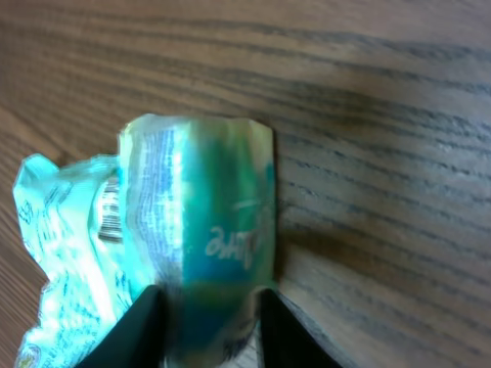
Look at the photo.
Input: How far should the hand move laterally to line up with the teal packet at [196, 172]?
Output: Left by 0.005 m
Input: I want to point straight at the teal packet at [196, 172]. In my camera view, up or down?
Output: Up
